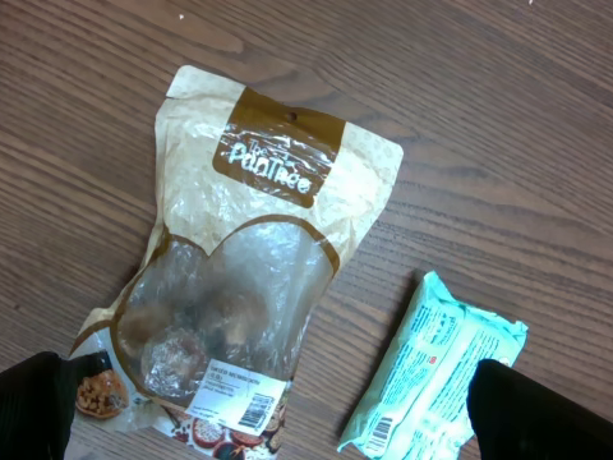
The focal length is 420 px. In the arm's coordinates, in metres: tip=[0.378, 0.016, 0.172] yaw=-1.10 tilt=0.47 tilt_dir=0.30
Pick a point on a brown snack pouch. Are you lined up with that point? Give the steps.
Brown snack pouch: at (240, 243)
Spot straight below the gripper: (244, 290)
Error right in the image: about -0.002 m
Error up in the image: about 0.028 m
Image right, in the arm's axes = (cos(yaw), sin(yaw)) = (cos(-1.10), sin(-1.10)) = (0.454, -0.891)
Image up, in the arm's axes = (-sin(yaw), cos(yaw)) = (0.891, 0.454)
Move = error right * image right + error up * image up = -0.002 * (0.454, -0.891) + 0.028 * (0.891, 0.454) = (0.024, 0.014) m
New position = tip + move = (0.378, 0.016) + (0.024, 0.014) = (0.402, 0.030) m
Distance to move = sqrt(0.024^2 + 0.014^2) = 0.028 m
Lined up (within 0.02 m)? 0.028 >= 0.02, so no
